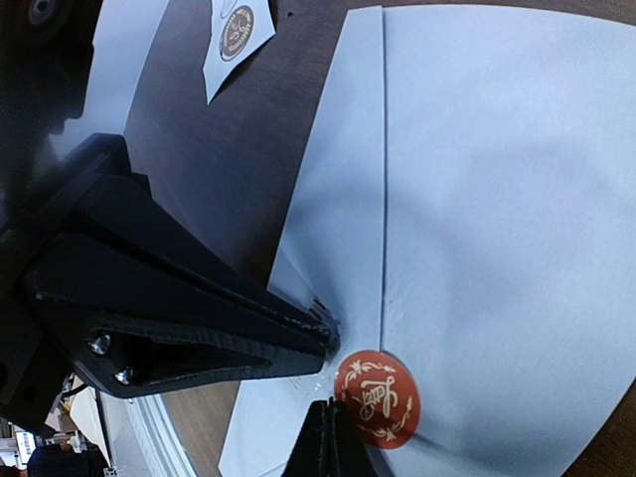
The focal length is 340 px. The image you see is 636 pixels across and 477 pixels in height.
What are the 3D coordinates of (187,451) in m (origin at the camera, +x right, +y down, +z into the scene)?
(-0.094, 0.150, 0.189)

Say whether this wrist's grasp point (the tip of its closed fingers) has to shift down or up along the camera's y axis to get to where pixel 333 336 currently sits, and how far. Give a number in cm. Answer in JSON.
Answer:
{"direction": "up", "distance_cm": 2.5}

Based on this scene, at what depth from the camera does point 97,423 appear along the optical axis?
20.30 inches

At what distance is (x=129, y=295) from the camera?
6.9 cm

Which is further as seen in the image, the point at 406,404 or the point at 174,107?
the point at 174,107

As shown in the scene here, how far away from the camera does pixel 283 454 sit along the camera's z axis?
11.2 cm

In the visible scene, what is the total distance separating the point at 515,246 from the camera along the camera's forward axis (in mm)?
64

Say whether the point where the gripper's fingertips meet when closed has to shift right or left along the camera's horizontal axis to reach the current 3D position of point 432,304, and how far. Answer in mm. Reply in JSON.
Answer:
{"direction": "right", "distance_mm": 25}

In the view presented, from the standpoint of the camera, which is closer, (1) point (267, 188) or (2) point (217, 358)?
(2) point (217, 358)

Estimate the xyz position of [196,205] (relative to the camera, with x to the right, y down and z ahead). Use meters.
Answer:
(-0.071, -0.018, 0.180)

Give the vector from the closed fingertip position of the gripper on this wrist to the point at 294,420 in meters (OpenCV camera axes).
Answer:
(-0.012, 0.011, 0.016)

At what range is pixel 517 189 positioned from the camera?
64 millimetres

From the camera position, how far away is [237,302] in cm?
8.3

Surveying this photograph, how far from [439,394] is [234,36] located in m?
0.188

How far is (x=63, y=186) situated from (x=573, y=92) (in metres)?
0.140

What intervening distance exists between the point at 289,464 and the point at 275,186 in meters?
0.095

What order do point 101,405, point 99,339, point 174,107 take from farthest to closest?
point 101,405 > point 174,107 > point 99,339

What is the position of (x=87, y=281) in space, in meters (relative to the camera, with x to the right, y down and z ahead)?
(-0.055, 0.010, 0.065)

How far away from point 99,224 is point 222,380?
0.060 meters

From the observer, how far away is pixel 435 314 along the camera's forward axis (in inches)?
3.01

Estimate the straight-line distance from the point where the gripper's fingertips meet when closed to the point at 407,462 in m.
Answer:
0.028

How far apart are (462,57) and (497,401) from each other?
8.4cm

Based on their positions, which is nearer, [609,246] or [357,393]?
[609,246]

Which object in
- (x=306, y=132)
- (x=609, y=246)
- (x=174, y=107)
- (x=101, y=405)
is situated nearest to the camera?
(x=609, y=246)

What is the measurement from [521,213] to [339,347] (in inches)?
2.46

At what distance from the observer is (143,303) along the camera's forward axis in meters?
0.069

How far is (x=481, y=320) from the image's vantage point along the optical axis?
68 mm
